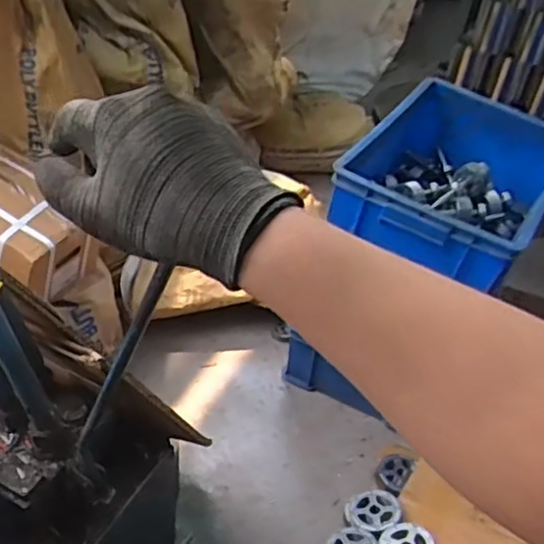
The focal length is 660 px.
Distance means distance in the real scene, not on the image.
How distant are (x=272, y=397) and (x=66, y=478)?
1.941 ft

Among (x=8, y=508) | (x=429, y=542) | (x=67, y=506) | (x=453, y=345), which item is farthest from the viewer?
(x=429, y=542)

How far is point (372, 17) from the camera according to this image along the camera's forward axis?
76.19 inches

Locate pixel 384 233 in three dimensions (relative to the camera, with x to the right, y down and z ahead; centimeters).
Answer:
(16.4, -5.4, 103.9)

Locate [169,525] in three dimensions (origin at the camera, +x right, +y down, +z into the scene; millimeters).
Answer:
(-161, 403, 993)

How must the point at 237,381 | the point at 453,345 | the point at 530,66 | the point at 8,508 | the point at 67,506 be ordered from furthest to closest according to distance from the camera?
the point at 530,66
the point at 237,381
the point at 67,506
the point at 8,508
the point at 453,345

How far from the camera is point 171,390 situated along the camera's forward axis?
1.334 metres

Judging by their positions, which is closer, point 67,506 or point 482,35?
point 67,506

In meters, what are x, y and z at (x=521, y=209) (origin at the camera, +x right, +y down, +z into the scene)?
(0.424, -0.100, 1.232)

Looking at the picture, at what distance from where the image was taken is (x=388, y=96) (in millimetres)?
2187

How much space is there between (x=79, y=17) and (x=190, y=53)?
9.74 inches

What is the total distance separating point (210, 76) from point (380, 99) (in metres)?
0.793

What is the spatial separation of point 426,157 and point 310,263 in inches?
43.38

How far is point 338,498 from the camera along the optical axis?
1124mm

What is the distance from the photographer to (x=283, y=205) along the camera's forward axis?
13.56 inches

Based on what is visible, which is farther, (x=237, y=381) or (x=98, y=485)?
(x=237, y=381)

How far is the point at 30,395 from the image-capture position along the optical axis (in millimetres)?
657

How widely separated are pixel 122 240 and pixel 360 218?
737 mm

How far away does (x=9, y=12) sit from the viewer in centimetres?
118.4

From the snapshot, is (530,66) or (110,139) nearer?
(110,139)

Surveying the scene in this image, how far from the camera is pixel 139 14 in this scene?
138.8 centimetres

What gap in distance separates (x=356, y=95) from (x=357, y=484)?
131.7 cm

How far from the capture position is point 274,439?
1.225 meters
